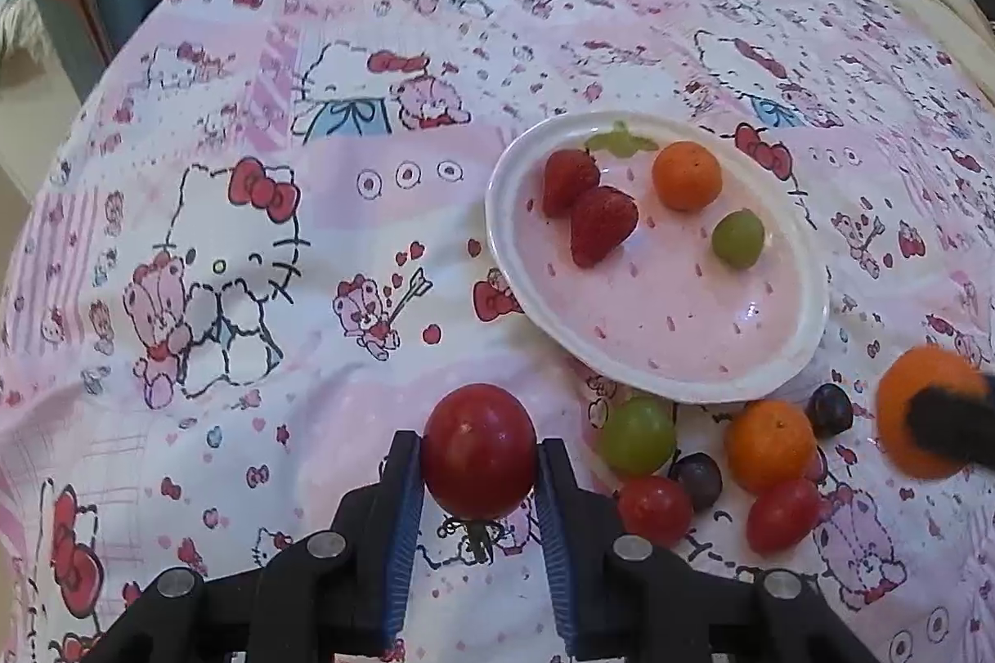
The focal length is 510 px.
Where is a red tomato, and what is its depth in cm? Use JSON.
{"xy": [480, 452], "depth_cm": 11.0}
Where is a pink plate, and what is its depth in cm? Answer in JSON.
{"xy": [760, 365], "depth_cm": 22.1}
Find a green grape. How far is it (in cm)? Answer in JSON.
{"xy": [737, 239], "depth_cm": 25.2}
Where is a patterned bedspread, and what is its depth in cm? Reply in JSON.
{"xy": [229, 258], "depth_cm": 22.6}
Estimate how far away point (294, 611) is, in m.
0.062
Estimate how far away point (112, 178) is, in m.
0.235
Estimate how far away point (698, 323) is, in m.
0.250
